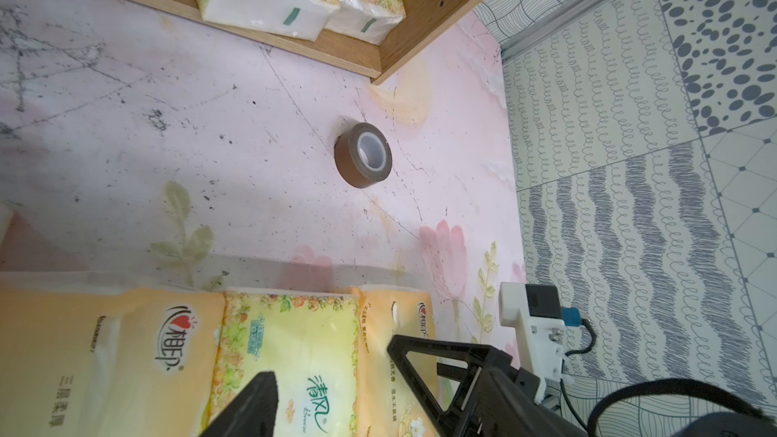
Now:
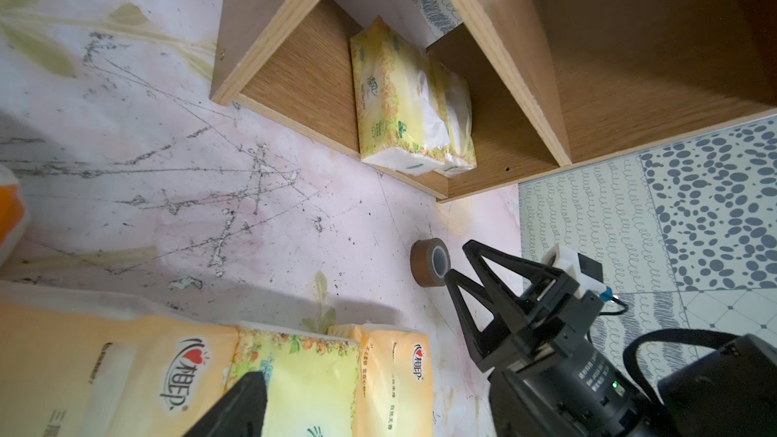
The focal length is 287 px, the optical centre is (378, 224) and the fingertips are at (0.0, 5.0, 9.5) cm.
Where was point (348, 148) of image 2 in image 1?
[180, 4]
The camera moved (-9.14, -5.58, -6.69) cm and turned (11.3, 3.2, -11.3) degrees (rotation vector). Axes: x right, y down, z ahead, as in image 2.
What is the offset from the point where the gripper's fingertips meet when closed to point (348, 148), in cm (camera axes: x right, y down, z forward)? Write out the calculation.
In image 1: (180, 4)
Lens distortion: small
Without the rotation = (180, 4) rotated by (-11.3, -3.2, 11.3) degrees = (221, 46)
Parallax in x = 221 - 348 = -127 px
Pixels from centre = 221 - 378 = -157 px
Depth = (focal length * move right - pixels from centre * move ahead) / parallax = (287 * (-9.14) - (-157) * (-6.69)) / (-127) = (-2623.18 - 1050.33) / (-127) = -3673.51 / (-127) = 28.9 cm
Right of the camera ~ -3.0 cm
Down from the camera ~ -7.2 cm
Offset = (right, down, depth) - fingertips = (-3.0, -7.2, 28.9) - (0.0, 5.0, 9.5) = (-3.0, -12.2, 19.4) cm
Between the fingers? no
